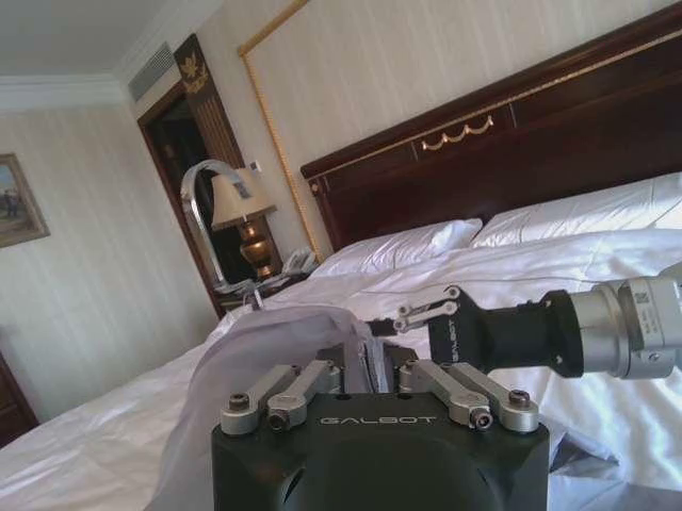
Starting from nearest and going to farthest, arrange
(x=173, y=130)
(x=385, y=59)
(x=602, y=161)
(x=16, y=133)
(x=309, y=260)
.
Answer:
(x=602, y=161)
(x=385, y=59)
(x=309, y=260)
(x=16, y=133)
(x=173, y=130)

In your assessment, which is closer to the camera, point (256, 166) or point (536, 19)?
point (536, 19)

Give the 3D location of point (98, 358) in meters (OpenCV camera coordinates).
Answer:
(-1.889, 0.751, 3.216)

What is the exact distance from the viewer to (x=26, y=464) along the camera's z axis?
3.611ft

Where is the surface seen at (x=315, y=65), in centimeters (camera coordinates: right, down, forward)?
(-15.0, -107.9, 230.1)

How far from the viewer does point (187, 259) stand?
3844mm

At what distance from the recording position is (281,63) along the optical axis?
243.3cm

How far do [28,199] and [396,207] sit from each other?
2.686 m

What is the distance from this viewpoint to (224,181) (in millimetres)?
2661

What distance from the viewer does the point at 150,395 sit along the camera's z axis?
51.91 inches

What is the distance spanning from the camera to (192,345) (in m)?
3.769

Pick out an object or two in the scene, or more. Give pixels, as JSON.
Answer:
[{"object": "hook", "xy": [191, 190]}]

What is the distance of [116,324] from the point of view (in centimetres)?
334.3

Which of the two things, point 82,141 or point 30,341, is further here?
point 82,141

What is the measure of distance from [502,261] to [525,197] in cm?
84.0

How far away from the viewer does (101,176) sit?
340.0 cm

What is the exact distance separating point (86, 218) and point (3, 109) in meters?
0.914

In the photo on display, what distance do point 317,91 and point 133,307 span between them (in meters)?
2.348
